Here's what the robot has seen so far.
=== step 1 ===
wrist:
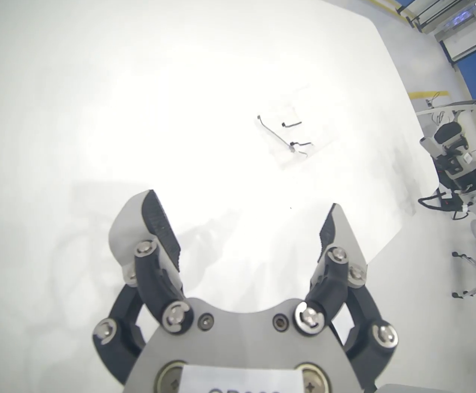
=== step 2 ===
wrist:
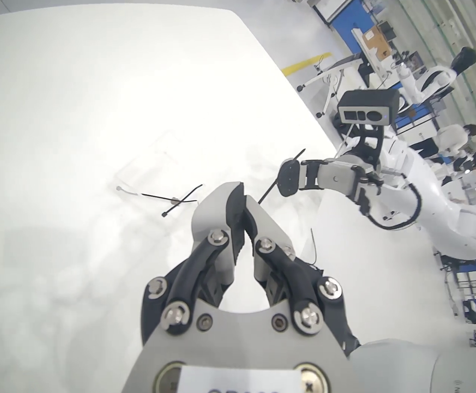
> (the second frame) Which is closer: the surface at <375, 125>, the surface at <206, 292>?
surface at <206, 292>
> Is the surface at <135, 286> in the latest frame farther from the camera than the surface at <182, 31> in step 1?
No
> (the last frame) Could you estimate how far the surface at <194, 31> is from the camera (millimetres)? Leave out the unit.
392
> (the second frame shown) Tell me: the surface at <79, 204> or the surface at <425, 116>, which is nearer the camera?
surface at <79, 204>
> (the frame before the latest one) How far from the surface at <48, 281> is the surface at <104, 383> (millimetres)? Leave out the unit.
102
